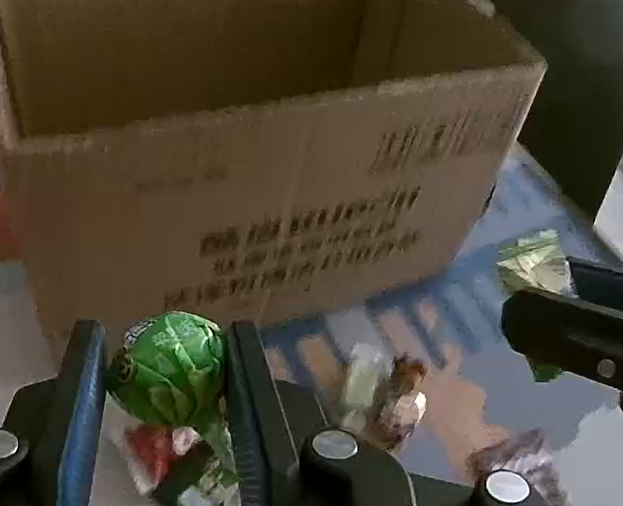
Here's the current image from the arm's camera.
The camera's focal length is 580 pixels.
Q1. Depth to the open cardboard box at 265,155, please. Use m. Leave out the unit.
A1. 0.19

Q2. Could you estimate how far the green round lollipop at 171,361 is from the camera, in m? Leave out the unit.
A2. 0.11

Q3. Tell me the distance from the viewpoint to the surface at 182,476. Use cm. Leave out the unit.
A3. 23

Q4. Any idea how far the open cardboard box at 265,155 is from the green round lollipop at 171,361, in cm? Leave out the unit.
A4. 10

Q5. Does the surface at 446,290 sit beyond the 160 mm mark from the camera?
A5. Yep.

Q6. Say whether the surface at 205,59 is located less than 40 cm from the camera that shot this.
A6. Yep.

